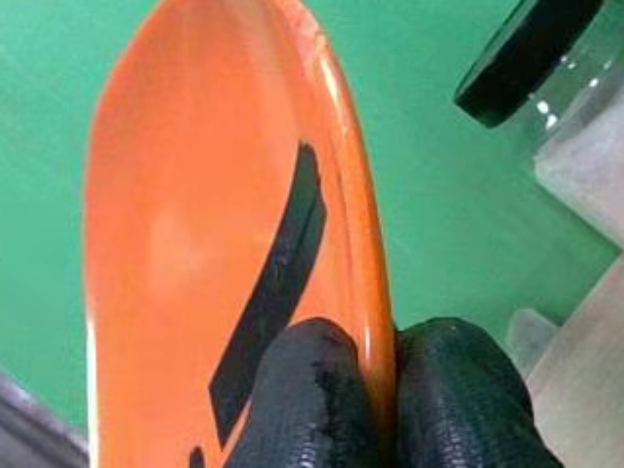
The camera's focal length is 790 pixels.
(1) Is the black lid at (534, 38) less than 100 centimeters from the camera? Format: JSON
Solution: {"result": true}
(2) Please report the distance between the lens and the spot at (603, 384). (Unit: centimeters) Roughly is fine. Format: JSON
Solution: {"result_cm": 43}
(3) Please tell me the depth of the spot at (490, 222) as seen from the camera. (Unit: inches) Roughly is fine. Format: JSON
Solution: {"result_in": 21}
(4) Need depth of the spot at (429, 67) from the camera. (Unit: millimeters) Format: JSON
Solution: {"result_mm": 522}
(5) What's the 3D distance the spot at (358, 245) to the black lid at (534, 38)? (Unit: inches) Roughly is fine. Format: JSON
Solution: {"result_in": 13}
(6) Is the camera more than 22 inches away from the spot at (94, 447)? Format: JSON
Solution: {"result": false}
